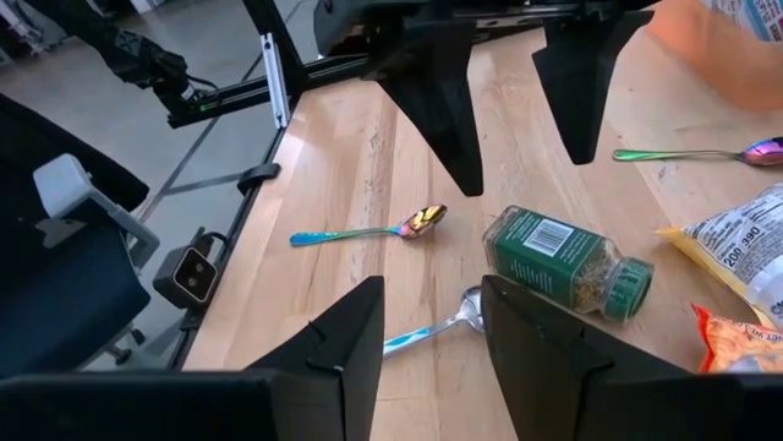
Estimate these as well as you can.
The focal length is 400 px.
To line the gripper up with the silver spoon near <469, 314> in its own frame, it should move 4.5 cm to the right and 11.0 cm down.
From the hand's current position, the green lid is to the right.
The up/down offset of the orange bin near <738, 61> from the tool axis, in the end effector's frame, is 6.8 cm up.
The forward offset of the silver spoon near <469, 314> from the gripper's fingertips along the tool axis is 15.3 cm.
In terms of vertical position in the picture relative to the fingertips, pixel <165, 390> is further down.
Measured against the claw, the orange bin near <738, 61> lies right.
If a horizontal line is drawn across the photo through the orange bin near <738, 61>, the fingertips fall below it.
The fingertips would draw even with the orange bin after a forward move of 27.7 cm.
